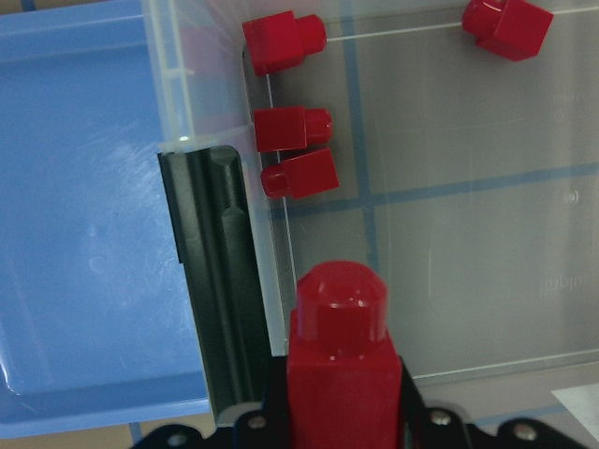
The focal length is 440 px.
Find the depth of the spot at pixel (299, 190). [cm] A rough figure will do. 35 centimeters
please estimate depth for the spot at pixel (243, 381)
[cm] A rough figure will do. 22 centimeters
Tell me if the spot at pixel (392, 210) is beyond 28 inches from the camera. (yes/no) No
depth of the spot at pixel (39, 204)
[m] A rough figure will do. 0.37 meters
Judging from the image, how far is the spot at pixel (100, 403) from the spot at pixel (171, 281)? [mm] 132 millimeters
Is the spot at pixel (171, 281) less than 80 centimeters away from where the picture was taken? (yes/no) Yes
